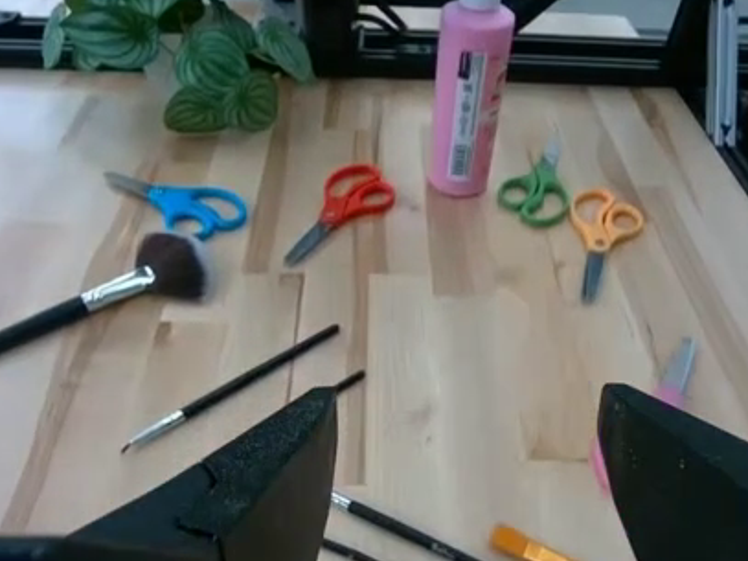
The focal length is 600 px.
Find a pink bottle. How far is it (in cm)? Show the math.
Position in the image: (475, 17)
Endpoints: (435, 79), (503, 84)
Apparent size = √((503 − 435)² + (84 − 79)²) = 68 px
Physical size ≈ 4.7 cm
Distance from the camera = focal length × physical size / apparent size = 600 × 4.7 / 68 = 41.5 cm
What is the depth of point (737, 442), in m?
0.081
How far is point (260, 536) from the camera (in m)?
0.068
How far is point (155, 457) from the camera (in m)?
0.314
